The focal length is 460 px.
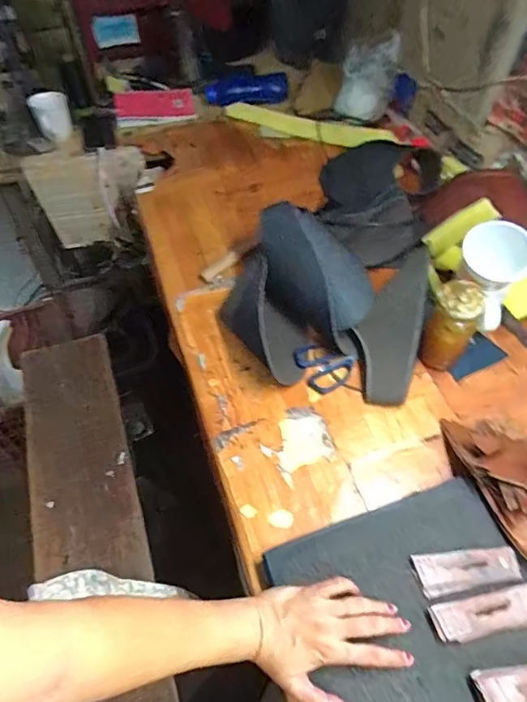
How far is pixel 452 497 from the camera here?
0.57m

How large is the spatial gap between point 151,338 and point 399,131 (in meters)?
0.82

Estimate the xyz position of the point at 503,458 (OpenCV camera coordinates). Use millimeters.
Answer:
(293, 131, 562)

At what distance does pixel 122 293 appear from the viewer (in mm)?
1344

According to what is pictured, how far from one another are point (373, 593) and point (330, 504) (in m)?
0.12

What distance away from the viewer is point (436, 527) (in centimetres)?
54.8

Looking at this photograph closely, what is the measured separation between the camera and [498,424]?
2.121ft

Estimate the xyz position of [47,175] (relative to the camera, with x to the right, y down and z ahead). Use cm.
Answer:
(-50.9, -41.3, 108.6)

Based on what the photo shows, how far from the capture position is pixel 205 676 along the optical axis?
97.5 centimetres

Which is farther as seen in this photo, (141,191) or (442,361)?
(141,191)

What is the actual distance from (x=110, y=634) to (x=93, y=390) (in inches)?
30.77

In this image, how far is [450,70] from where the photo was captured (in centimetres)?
98.5

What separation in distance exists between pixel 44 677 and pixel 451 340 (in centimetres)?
58.0

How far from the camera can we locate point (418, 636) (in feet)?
1.59

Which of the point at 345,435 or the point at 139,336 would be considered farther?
the point at 139,336

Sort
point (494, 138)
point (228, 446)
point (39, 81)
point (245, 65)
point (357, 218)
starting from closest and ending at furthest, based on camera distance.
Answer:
point (228, 446)
point (357, 218)
point (494, 138)
point (245, 65)
point (39, 81)

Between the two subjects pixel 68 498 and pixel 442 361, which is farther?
pixel 68 498

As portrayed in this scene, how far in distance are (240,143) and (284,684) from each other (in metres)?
1.10

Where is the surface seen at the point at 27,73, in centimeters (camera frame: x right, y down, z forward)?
(-75.2, -88.3, 146.8)

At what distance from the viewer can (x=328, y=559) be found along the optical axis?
0.53 meters

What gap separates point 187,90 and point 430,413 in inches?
42.77

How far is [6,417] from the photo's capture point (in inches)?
46.91

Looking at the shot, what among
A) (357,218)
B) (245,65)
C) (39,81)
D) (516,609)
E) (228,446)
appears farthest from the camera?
(39,81)
